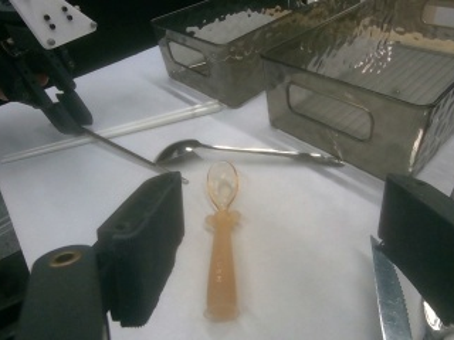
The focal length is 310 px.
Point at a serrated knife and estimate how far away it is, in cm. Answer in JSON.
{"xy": [390, 296], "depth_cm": 17.1}
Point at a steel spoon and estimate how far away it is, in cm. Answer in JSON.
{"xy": [182, 148], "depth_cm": 31.5}
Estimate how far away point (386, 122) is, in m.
0.217
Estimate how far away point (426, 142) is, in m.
0.223
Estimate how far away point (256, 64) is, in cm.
34.9
